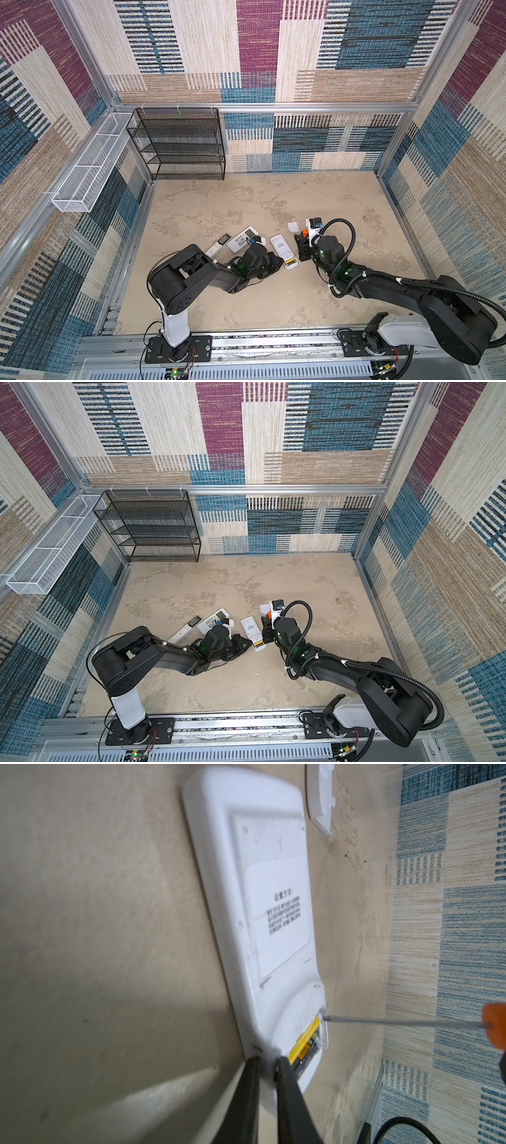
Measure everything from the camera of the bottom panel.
[request] What three-part shift, in the hand's frame, reaches the orange-handled screwdriver at pixel (500, 1027) in mm? Use signs: + is left and down and forward.
[reply] -99, -20, +3
